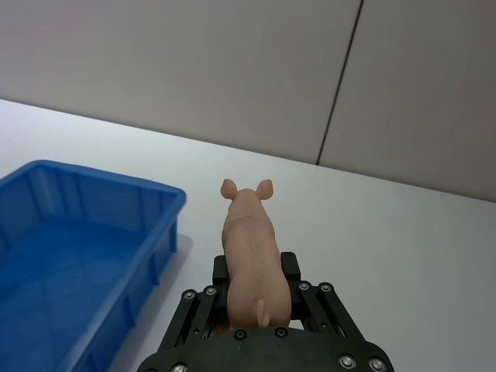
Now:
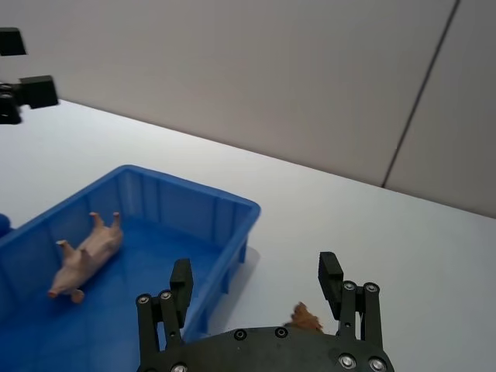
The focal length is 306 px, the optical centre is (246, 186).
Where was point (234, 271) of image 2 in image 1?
[165, 261]
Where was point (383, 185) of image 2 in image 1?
[317, 162]
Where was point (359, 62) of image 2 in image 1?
[283, 42]
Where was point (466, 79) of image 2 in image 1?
[381, 57]
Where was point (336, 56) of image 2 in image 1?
[261, 36]
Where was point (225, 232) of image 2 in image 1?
[154, 222]
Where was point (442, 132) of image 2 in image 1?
[364, 108]
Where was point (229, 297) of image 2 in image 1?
[160, 288]
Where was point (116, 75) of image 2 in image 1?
[28, 61]
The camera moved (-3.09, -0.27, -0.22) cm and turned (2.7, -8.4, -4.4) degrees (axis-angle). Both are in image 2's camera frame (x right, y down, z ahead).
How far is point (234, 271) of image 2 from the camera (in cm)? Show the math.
Same point in image 1: (165, 261)
Lens distortion: small
With the camera's turn undone = (165, 261) rotated by (-2.7, 8.4, 4.4) degrees = (205, 269)
Parallax in x = 205 - 234 = -29 px
Pixels from centre = 205 - 246 = -41 px
Depth = (focal length * move right - pixels from centre * move ahead) / parallax = (306 * (-3.09) - (-41) * (-0.22)) / (-29) = (-945.54 - 9.02) / (-29) = -954.56 / (-29) = 32.9 cm
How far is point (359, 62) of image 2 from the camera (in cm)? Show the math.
Same point in image 1: (283, 42)
Lens distortion: small
With the camera's turn undone = (283, 42) rotated by (-2.7, 8.4, 4.4) degrees = (339, 60)
Parallax in x = 339 - 359 = -20 px
Pixels from centre = 339 - 246 = 93 px
Depth = (focal length * move right - pixels from centre * move ahead) / parallax = (306 * (-3.09) - 93 * (-0.22)) / (-20) = (-945.54 - (-20.46)) / (-20) = -925.08 / (-20) = 46.3 cm
